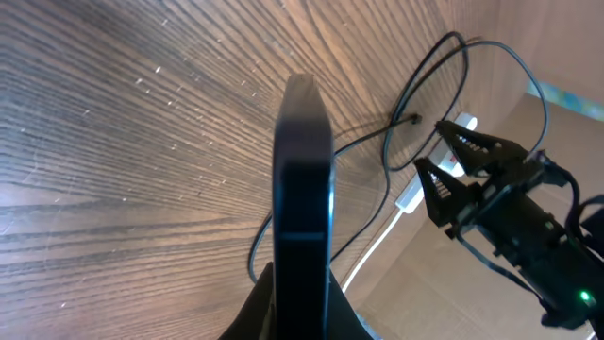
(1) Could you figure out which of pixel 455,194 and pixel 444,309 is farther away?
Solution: Pixel 444,309
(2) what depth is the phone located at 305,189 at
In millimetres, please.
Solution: About 53mm
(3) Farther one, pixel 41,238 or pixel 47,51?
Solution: Pixel 41,238
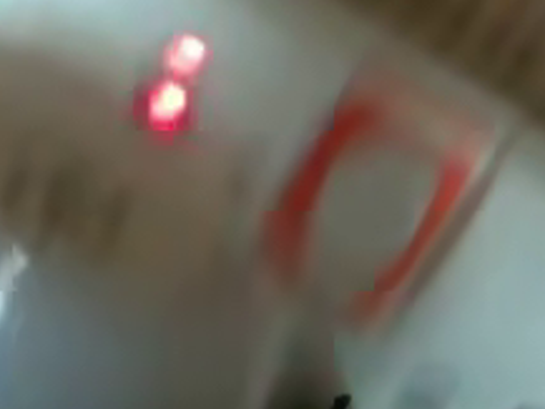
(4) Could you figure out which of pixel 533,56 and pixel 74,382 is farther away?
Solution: Pixel 533,56
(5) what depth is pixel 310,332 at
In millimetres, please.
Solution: About 89mm
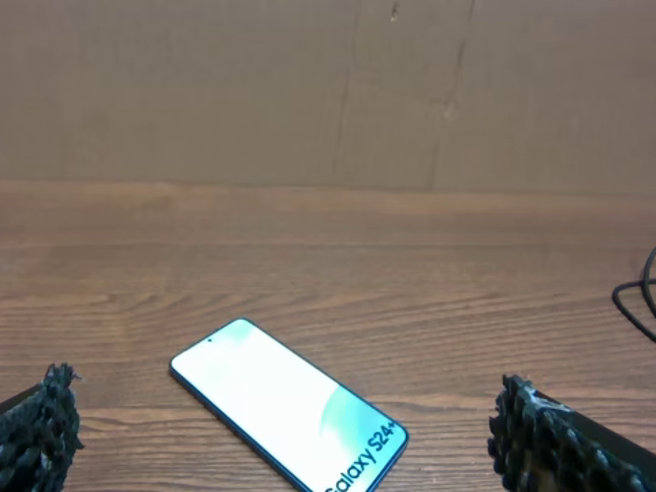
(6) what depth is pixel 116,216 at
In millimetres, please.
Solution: About 499mm
